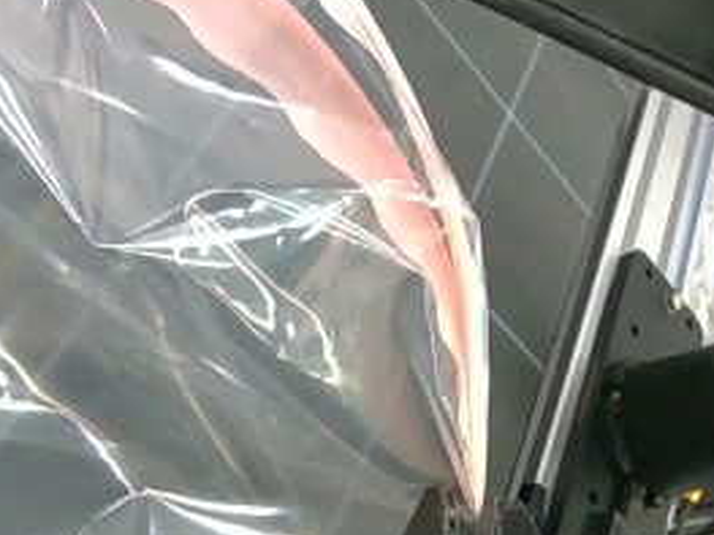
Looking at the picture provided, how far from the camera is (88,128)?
11.52 inches

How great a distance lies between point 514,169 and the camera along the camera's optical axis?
494 millimetres

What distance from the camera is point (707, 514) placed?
481 mm

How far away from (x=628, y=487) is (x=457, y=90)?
0.19 metres

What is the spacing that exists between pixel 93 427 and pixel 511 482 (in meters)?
0.19

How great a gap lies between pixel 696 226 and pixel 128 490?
0.40m

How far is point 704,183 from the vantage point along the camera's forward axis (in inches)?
24.29

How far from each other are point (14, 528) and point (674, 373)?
280 millimetres

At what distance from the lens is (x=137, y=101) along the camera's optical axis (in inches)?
11.27

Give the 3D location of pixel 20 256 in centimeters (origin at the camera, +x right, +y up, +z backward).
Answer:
(-8.9, 0.2, -30.2)

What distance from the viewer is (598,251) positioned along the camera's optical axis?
1.704ft

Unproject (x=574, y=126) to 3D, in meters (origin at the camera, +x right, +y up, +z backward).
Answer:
(0.111, 0.072, -0.543)

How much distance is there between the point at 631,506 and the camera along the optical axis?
1.481 feet

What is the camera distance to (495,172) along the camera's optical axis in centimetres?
48.3

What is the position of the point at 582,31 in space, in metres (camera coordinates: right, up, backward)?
(0.031, 0.033, -0.149)

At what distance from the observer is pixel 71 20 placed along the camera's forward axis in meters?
0.29
